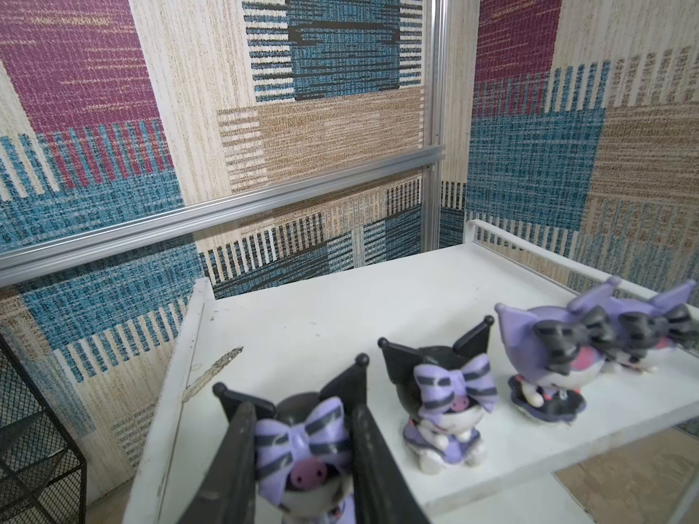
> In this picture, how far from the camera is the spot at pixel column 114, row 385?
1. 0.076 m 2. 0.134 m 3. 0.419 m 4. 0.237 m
3
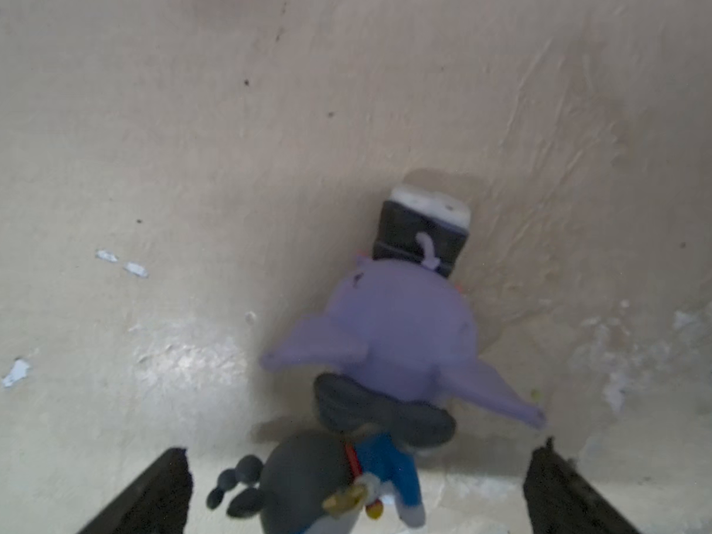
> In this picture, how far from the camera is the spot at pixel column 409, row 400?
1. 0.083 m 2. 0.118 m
1
